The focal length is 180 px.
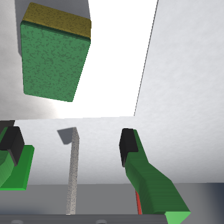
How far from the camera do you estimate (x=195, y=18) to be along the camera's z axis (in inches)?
43.08

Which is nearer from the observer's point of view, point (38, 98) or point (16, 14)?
point (16, 14)

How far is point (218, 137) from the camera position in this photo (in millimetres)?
2441

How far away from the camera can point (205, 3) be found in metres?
1.026

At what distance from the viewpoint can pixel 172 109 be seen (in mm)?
1849

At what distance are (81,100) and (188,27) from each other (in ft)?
3.625

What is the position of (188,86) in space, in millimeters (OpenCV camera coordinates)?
(638, -218, 1578)

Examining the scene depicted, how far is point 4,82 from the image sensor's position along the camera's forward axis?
0.793 feet

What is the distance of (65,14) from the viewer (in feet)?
0.548

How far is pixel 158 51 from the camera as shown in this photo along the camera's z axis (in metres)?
1.265

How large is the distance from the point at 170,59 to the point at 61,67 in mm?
1283

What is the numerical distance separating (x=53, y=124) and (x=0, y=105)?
177.0 cm

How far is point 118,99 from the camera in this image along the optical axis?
0.289 meters

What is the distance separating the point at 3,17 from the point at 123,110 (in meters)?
0.217

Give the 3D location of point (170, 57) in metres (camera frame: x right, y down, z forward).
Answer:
(0.411, -0.390, 1.309)

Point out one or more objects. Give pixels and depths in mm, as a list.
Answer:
- sponge (53, 51): 162 mm
